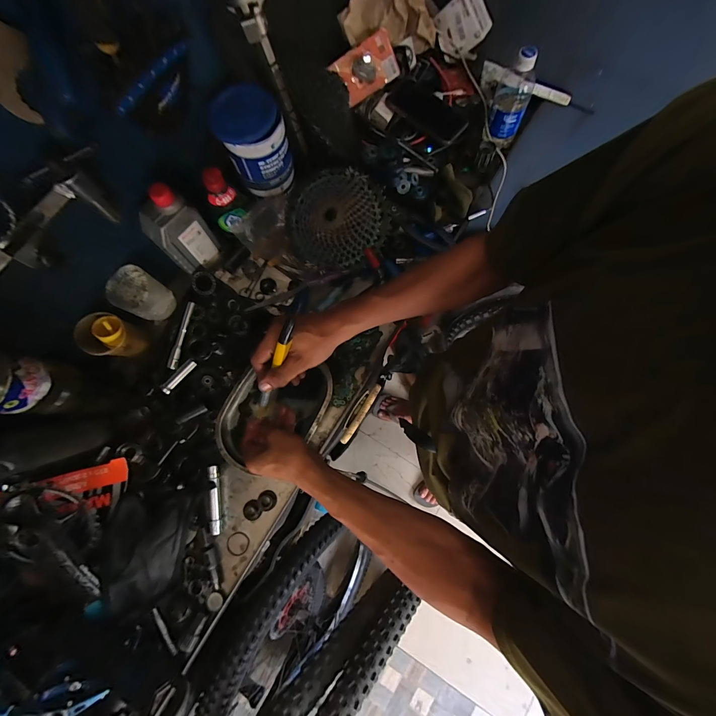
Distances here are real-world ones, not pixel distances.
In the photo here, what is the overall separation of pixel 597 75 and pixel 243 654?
1.346 meters

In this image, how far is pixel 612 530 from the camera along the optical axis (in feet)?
0.606

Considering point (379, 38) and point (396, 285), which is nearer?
point (396, 285)

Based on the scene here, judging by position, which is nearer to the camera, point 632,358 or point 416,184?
point 632,358

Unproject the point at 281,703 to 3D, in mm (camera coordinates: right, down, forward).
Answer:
(-147, 662, 625)

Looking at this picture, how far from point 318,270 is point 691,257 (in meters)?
0.531

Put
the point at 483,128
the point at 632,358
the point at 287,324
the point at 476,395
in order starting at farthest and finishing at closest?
the point at 483,128 → the point at 287,324 → the point at 476,395 → the point at 632,358

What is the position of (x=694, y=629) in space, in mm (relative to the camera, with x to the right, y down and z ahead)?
(155, 125, 149)

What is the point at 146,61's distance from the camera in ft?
1.186

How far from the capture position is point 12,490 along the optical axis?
0.465 meters

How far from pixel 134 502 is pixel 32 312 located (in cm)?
34.5

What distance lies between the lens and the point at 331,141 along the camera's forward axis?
0.534 meters

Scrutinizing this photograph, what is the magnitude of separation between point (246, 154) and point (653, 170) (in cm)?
50.7

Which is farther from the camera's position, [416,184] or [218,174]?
[416,184]

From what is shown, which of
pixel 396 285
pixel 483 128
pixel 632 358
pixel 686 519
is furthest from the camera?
pixel 483 128

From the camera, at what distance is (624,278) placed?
0.640 feet

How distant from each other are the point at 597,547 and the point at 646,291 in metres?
0.150

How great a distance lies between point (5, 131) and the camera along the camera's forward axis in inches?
13.17

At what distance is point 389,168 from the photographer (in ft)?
1.973

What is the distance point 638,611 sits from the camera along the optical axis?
170 mm

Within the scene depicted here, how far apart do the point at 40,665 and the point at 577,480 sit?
69.7 centimetres

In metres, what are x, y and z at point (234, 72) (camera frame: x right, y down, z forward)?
(-0.179, -0.417, 0.474)

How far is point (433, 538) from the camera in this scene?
1.221 ft
